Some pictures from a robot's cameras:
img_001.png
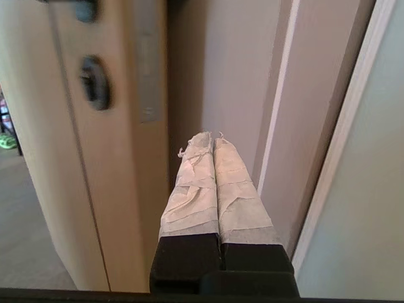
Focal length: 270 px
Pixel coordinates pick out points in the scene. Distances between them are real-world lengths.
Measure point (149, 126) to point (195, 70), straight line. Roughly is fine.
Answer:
approximately 92 mm
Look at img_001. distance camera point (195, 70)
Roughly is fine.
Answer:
approximately 302 mm
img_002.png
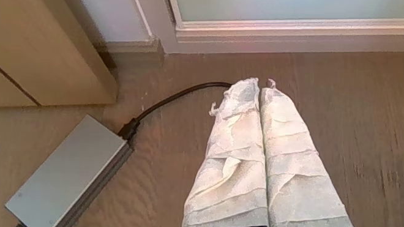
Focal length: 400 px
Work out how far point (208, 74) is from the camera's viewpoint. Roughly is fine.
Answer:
approximately 830 mm
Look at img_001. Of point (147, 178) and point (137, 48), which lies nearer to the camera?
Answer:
point (137, 48)
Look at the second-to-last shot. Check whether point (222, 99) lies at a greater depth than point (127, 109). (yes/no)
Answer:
yes
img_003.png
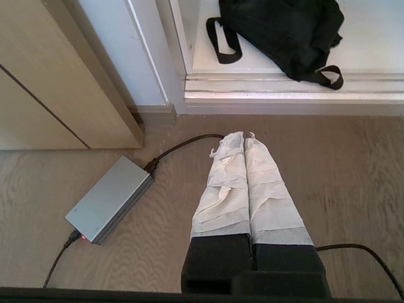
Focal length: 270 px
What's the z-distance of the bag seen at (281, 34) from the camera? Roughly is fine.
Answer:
approximately 756 mm
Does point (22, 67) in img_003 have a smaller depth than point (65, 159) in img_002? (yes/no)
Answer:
yes
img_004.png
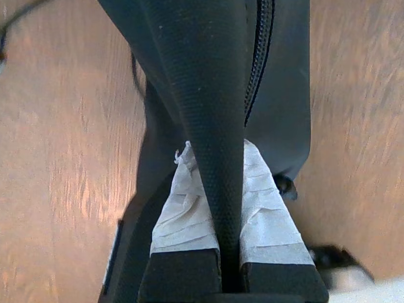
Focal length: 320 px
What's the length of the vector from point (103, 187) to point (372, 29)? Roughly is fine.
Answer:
approximately 739 mm
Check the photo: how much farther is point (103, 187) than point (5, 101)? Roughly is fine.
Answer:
approximately 113 mm
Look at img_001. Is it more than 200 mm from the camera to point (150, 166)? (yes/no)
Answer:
yes
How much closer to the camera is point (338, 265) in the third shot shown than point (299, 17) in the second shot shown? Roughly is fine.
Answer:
127 mm
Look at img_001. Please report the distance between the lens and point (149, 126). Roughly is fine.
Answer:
approximately 254 mm
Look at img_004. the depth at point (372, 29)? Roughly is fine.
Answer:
approximately 770 mm
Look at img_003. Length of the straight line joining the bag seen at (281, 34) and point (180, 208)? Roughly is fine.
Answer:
approximately 556 mm
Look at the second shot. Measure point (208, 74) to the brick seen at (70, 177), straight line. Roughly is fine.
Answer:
approximately 335 mm
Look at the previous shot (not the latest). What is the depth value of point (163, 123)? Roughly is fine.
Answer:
approximately 855 mm
